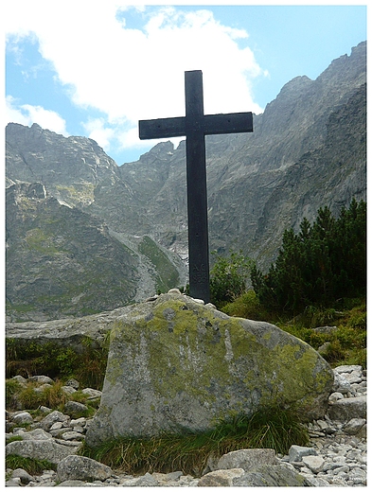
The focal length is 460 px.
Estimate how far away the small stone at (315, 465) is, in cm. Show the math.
Opposite edges: (302, 462), (325, 462)
Actual size: about 18.9 cm
Size in the image = 325 - 302 = 23 px
Depth = focal length * actual size / size in the image = 460 * 18.9 / 23 = 378.0 cm
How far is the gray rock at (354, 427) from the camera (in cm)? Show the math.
Opposite edges: (344, 425), (364, 425)
Actual size: about 20.5 cm
Size in the image = 364 - 344 = 20 px
Depth = focal length * actual size / size in the image = 460 * 20.5 / 20 = 471.5 cm
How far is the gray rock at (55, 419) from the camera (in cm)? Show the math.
Opposite edges: (38, 427), (63, 414)
Actual size: about 37.0 cm
Size in the image = sqrt((63 - 38)^2 + (427 - 414)^2) = 28 px
Depth = focal length * actual size / size in the image = 460 * 37.0 / 28 = 607.9 cm
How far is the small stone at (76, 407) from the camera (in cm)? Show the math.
Opposite edges: (64, 405), (88, 411)
Actual size: about 33.0 cm
Size in the image = sqrt((88 - 64)^2 + (411 - 405)^2) = 25 px
Depth = focal length * actual size / size in the image = 460 * 33.0 / 25 = 607.2 cm
